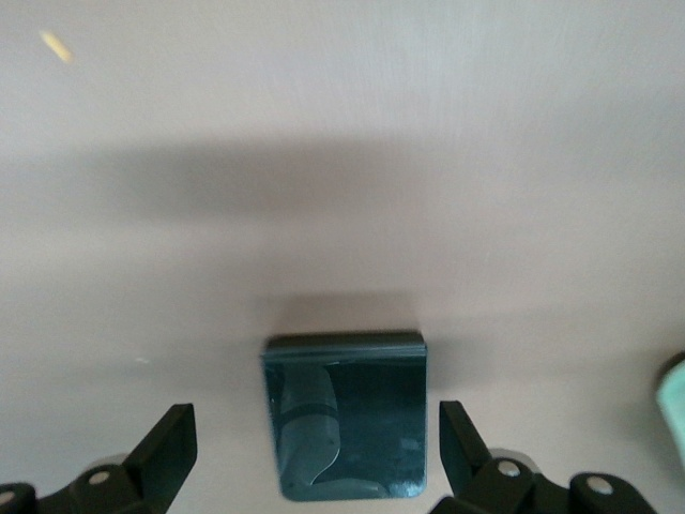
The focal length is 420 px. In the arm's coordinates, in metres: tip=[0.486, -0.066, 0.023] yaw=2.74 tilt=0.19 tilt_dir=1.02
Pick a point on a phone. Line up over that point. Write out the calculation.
Phone: at (346, 414)
Going straight down, the gripper lands at: (321, 380)
Offset right in the picture ≈ 0.011 m
Offset up in the picture ≈ -0.018 m
Picture right, in the arm's axes = (cos(yaw), sin(yaw)) = (cos(2.74), sin(2.74)) = (-0.920, 0.391)
Picture up, in the arm's axes = (-sin(yaw), cos(yaw)) = (-0.391, -0.920)
Move = offset right × picture right + offset up × picture up = 0.011 × (-0.920, 0.391) + (-0.018) × (-0.391, -0.920) = (-0.003, 0.021) m
Goal = tip + move = (0.486, -0.066) + (-0.003, 0.021) = (0.483, -0.045) m
Length of the move = √((-0.003)² + 0.021²) = 0.021 m
Lined up before moving (within 0.02 m)? 0.021 ≥ 0.02, so no
